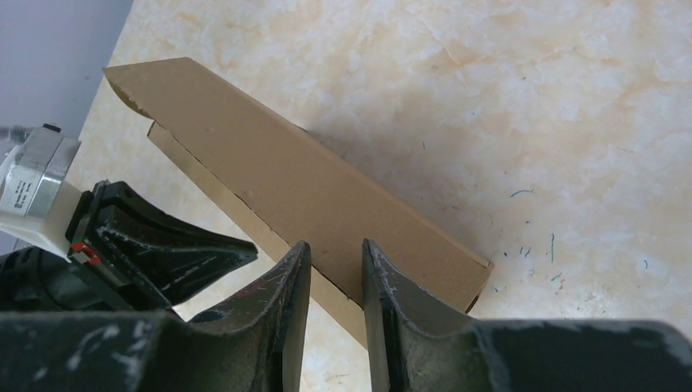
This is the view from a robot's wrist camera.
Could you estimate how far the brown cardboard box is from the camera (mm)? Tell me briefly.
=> Depth: 191 mm.
